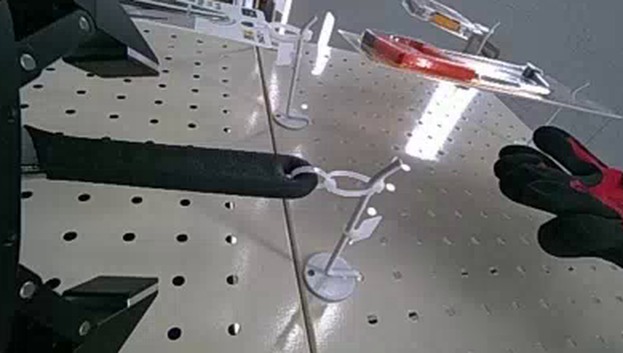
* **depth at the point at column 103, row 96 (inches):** 11.2
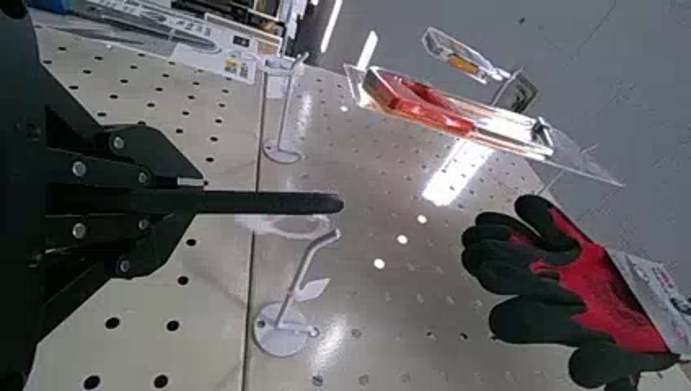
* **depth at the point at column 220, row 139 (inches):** 12.5
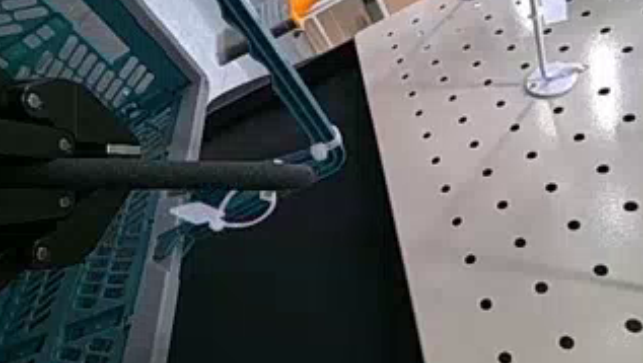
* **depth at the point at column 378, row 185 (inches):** 14.1
